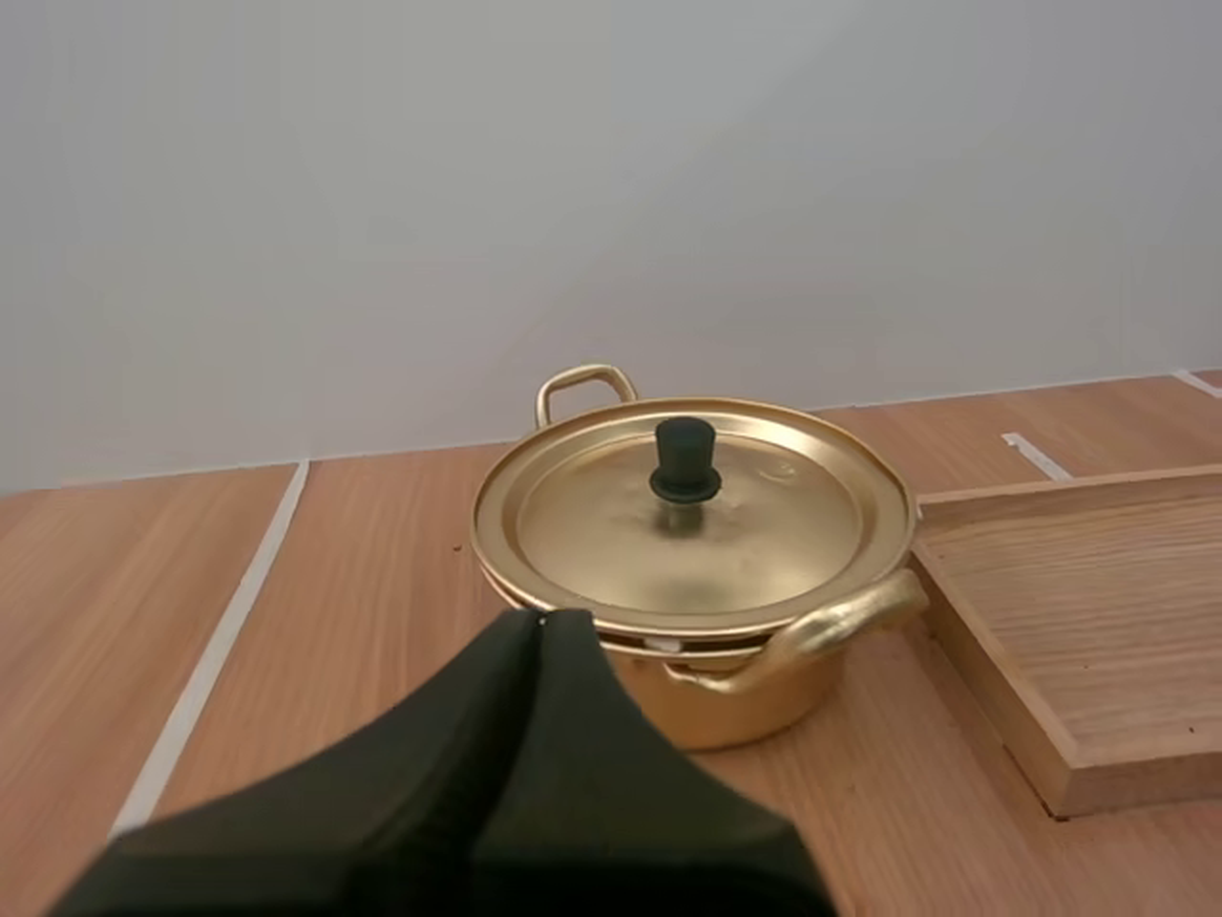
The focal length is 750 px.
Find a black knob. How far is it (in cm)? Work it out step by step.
Position in the image: (684, 478)
Edge pixels: (685, 417), (685, 503)
Apparent size = 503 - 417 = 86 px
Actual size: about 3.3 cm
Depth = focal length * actual size / apparent size = 750 * 3.3 / 86 = 28.8 cm
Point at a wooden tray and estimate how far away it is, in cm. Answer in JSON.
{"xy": [1075, 591], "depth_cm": 32.7}
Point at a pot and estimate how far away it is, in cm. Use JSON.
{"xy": [732, 535], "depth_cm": 26.6}
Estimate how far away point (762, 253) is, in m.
0.455
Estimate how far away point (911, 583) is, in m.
0.214
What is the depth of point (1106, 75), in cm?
42.5
